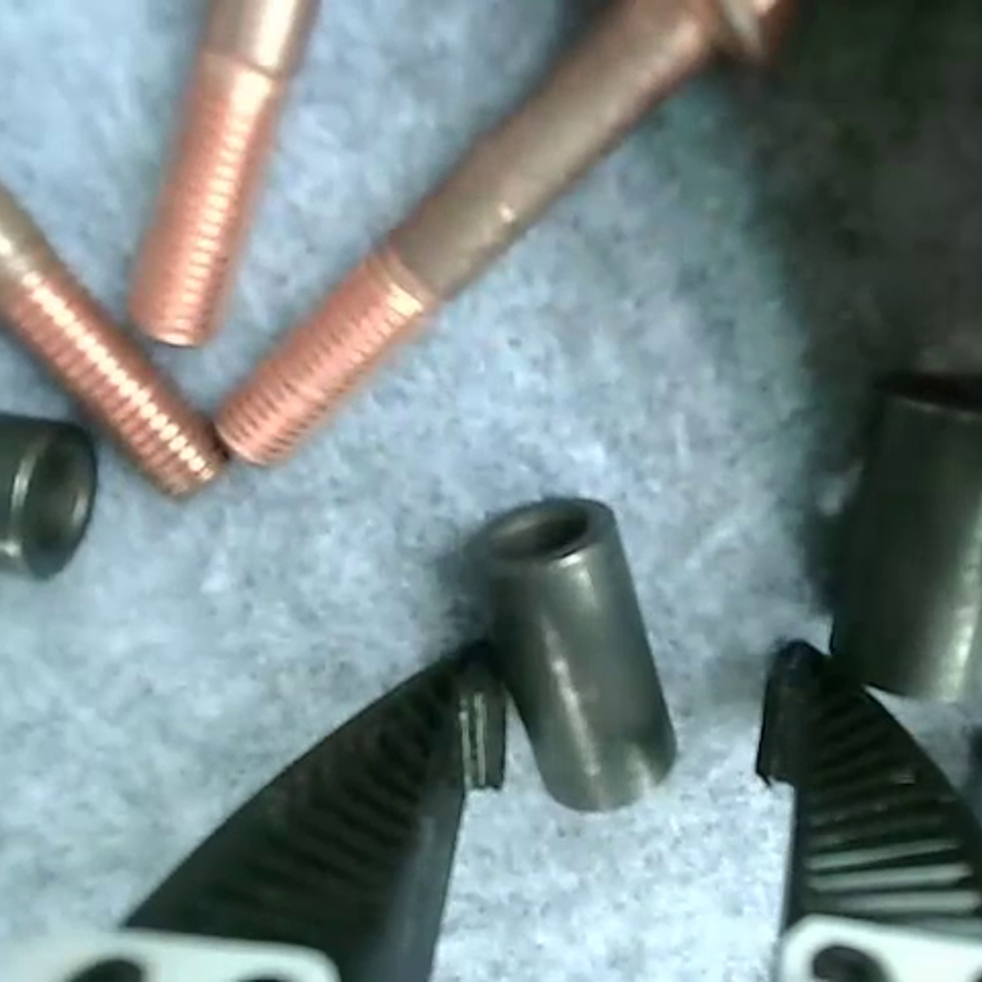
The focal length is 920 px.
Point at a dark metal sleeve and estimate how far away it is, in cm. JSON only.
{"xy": [577, 651], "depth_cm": 10.0}
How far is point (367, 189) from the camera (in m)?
0.098
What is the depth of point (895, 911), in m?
0.080
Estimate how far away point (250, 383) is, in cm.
10.0
